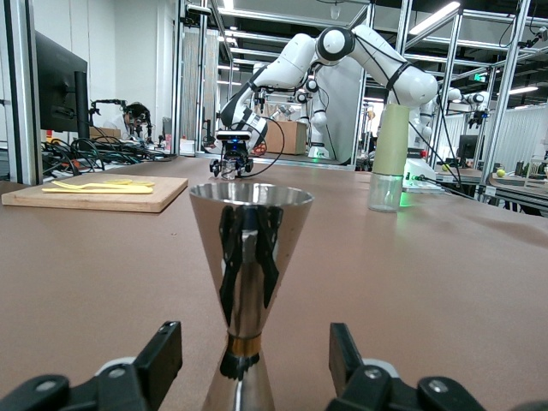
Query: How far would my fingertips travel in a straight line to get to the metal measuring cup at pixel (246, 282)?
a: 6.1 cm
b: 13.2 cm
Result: a
